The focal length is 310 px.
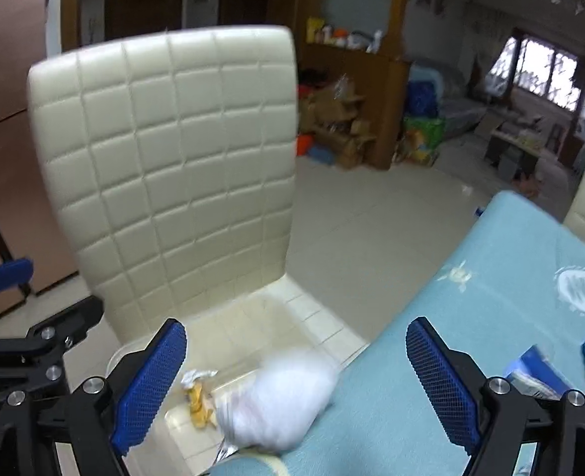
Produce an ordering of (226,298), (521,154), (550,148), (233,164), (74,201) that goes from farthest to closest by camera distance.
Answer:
(550,148), (521,154), (226,298), (233,164), (74,201)

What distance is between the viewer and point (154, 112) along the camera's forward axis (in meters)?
0.34

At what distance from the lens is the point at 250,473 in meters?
0.14

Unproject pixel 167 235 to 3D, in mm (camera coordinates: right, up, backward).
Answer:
(-189, 4, -440)

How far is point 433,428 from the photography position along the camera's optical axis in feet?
0.53

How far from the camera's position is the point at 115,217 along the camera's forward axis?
1.191 feet

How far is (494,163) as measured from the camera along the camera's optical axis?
103.18 inches

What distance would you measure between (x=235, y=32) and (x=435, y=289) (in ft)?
1.38

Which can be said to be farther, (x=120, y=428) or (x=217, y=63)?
(x=217, y=63)

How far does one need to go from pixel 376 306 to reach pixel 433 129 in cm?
175.2

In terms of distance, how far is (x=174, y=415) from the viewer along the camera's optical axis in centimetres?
40.5

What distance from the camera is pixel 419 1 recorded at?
9.314 feet

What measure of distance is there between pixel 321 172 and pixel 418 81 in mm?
1232

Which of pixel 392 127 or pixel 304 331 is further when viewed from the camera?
pixel 392 127

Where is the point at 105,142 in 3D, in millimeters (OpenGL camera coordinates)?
(-231, 118, -314)

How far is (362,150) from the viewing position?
2.18m

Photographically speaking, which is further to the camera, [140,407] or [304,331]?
[304,331]

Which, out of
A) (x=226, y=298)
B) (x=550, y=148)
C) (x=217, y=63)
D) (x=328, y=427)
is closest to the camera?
(x=328, y=427)

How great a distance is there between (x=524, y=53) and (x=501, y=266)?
5884mm

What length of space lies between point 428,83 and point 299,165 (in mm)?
1377

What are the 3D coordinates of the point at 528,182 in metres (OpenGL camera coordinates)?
(2.337, 0.568, -2.351)

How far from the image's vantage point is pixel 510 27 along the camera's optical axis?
3.32 metres

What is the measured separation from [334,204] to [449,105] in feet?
8.41
